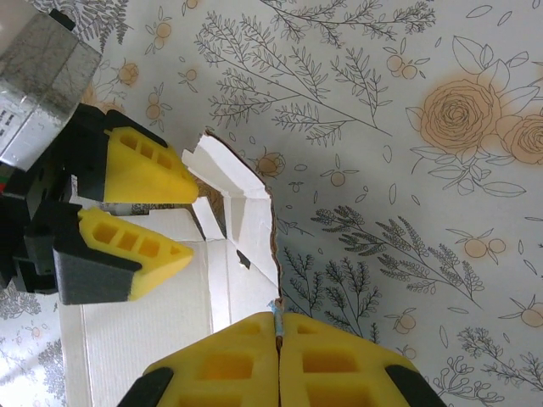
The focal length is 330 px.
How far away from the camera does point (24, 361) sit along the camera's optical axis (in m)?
0.32

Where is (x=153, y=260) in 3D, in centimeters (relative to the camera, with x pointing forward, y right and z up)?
(16.6, -6.1, -2.9)

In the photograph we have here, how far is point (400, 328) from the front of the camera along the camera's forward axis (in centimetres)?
20.7

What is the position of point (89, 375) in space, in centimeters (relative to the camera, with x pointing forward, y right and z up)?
(29.5, -16.6, -15.5)

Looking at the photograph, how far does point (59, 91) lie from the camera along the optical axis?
10.5 cm

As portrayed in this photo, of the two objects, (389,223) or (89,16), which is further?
(89,16)

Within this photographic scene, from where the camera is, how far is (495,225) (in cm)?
18.7

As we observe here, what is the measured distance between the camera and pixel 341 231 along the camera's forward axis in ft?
0.71

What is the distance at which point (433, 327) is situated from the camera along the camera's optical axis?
0.659 ft

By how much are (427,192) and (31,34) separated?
0.654 feet

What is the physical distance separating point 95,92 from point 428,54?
253 mm

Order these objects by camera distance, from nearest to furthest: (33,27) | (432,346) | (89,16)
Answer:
(33,27)
(432,346)
(89,16)

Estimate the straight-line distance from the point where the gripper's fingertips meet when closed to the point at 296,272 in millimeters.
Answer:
135

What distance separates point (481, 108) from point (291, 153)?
114 mm

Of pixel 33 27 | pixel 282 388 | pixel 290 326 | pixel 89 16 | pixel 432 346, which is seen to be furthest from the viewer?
pixel 89 16

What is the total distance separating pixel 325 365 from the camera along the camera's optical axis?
0.238 feet

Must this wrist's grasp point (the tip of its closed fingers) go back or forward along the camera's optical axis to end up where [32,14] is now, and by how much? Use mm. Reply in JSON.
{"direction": "forward", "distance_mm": 18}

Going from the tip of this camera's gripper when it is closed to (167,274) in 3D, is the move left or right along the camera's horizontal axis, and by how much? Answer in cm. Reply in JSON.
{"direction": "left", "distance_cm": 5.9}

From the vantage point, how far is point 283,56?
22.1 centimetres

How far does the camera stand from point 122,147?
185mm

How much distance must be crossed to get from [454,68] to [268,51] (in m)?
0.12

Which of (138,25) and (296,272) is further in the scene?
(138,25)

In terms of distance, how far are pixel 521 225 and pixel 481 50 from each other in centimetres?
10.1

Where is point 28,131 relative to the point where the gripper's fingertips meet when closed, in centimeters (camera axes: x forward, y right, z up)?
(1.4, -8.2, 5.9)

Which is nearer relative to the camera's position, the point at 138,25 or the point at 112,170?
the point at 112,170

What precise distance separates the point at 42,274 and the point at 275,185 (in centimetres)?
14.0

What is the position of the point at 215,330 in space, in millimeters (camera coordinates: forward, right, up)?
(250, -44, -96)
